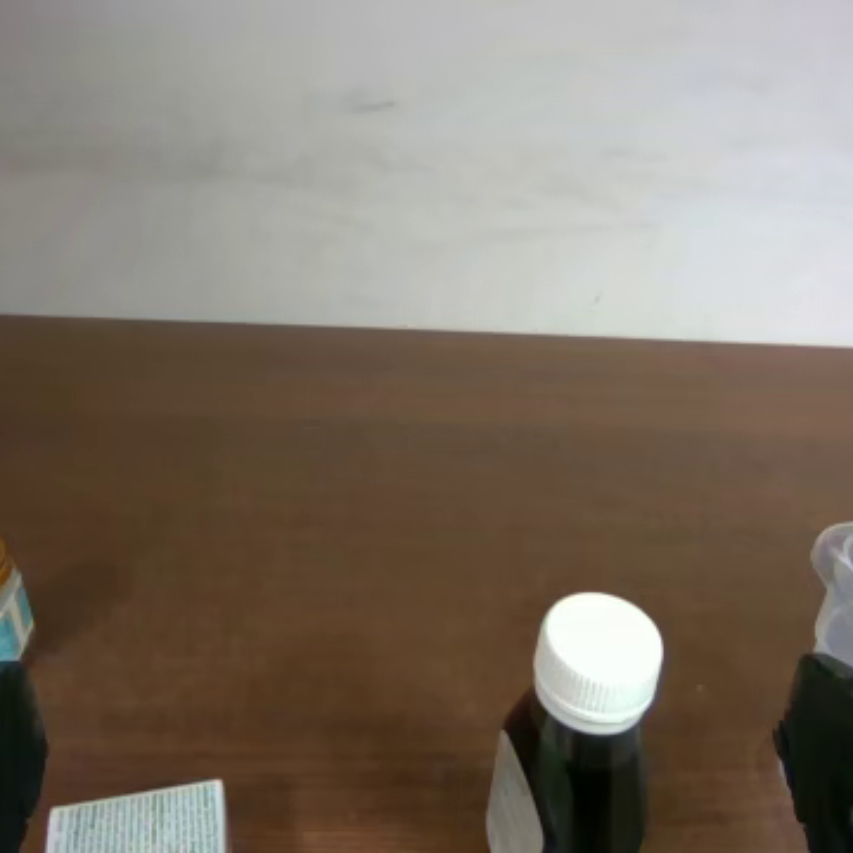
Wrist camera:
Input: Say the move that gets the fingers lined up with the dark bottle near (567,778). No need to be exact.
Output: It needs 38 mm to the right and 91 mm down.
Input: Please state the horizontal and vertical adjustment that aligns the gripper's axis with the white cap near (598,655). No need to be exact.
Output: Aligning the claw with the white cap near (598,655) in the end effector's frame takes 43 mm to the right and 57 mm down.
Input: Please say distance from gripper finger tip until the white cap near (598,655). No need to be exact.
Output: I'd put it at 100 mm.
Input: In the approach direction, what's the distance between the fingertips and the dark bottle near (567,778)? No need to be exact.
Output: I'd say 63 mm.
